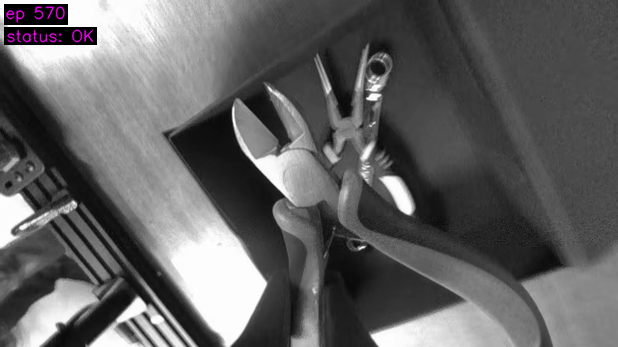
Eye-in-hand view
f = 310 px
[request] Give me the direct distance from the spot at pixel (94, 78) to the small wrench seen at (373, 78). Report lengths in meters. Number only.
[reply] 0.25
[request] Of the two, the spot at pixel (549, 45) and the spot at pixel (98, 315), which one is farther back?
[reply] spot at pixel (98, 315)
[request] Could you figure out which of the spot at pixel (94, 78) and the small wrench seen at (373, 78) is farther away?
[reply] spot at pixel (94, 78)
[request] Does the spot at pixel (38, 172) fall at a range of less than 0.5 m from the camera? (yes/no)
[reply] yes
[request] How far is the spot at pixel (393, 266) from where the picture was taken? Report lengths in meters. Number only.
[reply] 0.29
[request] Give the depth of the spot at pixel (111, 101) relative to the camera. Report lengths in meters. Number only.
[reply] 0.29
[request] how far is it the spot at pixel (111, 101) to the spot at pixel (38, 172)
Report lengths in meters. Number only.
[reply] 0.10
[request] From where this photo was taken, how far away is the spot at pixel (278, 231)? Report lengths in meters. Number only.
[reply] 0.27
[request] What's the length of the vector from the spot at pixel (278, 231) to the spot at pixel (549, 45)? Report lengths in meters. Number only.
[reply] 0.22
